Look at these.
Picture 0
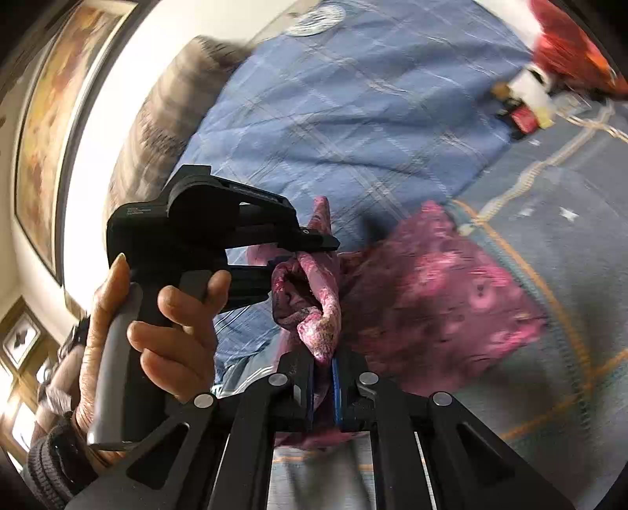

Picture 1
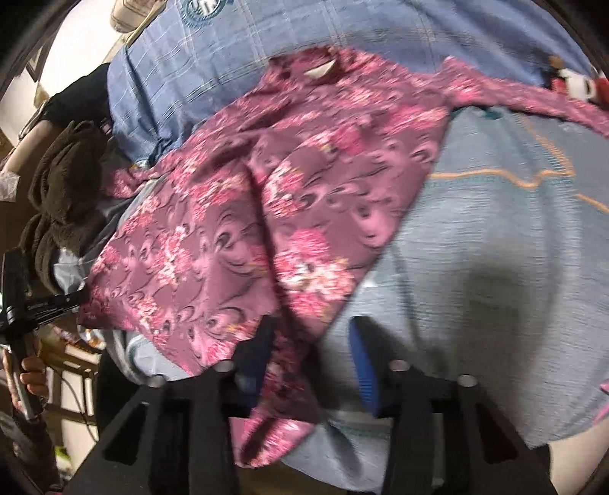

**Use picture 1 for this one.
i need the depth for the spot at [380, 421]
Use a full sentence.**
The spot at [380, 421] lies at roughly 0.092 metres from the camera.

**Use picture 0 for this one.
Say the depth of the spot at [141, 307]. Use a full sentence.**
The distance between the lens and the spot at [141, 307] is 0.105 metres.

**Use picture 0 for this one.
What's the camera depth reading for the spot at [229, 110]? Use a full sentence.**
The distance from the camera to the spot at [229, 110] is 0.392 metres.

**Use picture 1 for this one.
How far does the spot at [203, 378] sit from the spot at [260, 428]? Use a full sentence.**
The distance from the spot at [260, 428] to the spot at [203, 378] is 0.067 metres.

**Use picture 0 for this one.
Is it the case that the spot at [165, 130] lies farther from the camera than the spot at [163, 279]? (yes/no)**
yes

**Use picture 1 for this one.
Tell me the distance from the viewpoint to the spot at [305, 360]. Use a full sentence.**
The distance between the lens and the spot at [305, 360] is 0.121 metres.

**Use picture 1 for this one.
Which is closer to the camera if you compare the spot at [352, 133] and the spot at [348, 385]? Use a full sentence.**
In the comparison between the spot at [352, 133] and the spot at [348, 385], the closer to the camera is the spot at [348, 385].

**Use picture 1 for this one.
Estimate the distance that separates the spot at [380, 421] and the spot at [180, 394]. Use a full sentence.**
The actual distance between the spot at [380, 421] and the spot at [180, 394] is close to 0.091 metres.

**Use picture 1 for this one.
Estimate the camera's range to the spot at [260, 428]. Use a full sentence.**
Seen from the camera, the spot at [260, 428] lies at a depth of 0.107 metres.

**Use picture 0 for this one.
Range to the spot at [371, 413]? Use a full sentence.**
The range from the camera to the spot at [371, 413] is 0.067 metres.

